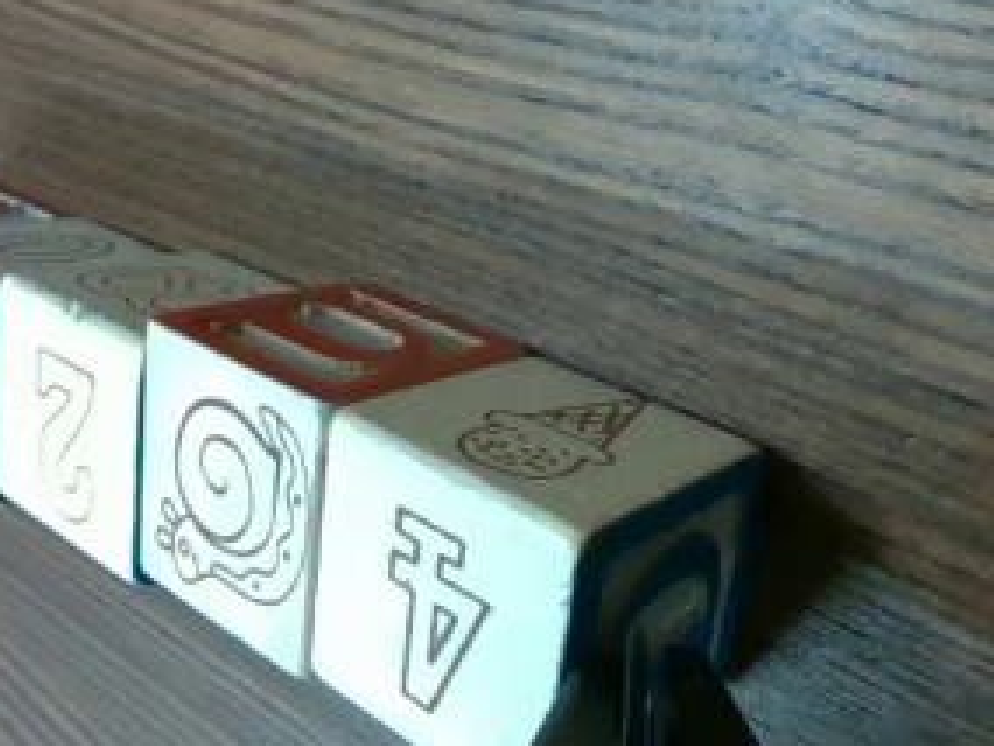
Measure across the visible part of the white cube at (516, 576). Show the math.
Actual span ≈ 4.1 cm
Edges: (319, 556), (743, 599)
Apparent span = √((743 - 319)² + (599 - 556)²) = 426 px
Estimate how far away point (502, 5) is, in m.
0.125
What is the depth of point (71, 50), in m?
0.173
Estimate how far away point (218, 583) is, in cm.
11.6
